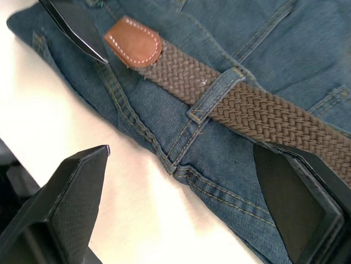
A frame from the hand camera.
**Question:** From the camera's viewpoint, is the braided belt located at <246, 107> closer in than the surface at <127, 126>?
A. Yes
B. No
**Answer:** A. Yes

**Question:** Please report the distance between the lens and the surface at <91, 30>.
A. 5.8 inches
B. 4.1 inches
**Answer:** A. 5.8 inches

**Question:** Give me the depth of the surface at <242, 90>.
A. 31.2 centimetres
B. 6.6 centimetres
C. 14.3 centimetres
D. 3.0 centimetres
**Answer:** C. 14.3 centimetres

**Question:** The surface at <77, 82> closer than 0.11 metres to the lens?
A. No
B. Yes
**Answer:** A. No

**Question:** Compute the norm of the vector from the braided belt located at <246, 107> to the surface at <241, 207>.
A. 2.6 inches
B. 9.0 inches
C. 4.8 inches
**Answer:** A. 2.6 inches

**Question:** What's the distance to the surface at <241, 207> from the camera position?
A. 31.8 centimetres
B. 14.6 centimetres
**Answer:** B. 14.6 centimetres

